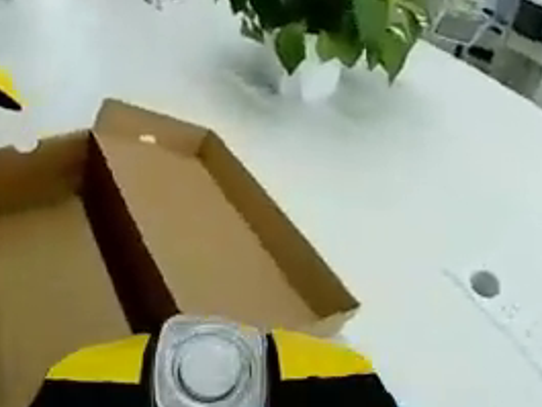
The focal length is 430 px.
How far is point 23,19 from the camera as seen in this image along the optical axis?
970 millimetres

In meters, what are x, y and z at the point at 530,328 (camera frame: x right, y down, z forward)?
(0.291, 0.146, 0.404)

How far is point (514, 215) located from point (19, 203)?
2.118ft

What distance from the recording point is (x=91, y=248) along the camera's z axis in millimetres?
424

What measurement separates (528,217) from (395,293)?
0.274 metres

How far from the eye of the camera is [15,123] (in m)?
0.585

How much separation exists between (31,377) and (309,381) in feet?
1.048

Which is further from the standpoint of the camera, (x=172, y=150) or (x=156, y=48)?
(x=156, y=48)

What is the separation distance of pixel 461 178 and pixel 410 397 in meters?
0.362

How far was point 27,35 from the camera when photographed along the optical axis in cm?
87.0

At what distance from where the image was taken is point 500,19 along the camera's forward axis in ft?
12.321

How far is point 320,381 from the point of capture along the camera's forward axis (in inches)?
3.46

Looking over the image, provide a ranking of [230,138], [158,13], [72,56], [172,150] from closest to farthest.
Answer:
[172,150]
[230,138]
[72,56]
[158,13]

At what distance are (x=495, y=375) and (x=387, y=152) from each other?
370 mm

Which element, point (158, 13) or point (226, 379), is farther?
point (158, 13)

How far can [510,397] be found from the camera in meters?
0.341

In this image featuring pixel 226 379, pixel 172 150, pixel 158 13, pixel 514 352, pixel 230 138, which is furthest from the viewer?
pixel 158 13

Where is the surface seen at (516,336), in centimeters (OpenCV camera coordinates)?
(26.6, 14.9, 39.6)

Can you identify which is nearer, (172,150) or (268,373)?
(268,373)

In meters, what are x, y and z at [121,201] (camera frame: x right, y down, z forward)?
(-0.132, 0.000, 0.367)

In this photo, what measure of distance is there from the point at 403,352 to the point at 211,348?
1.076 feet

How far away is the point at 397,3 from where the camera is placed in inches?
23.07

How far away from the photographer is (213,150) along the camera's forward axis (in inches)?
20.56
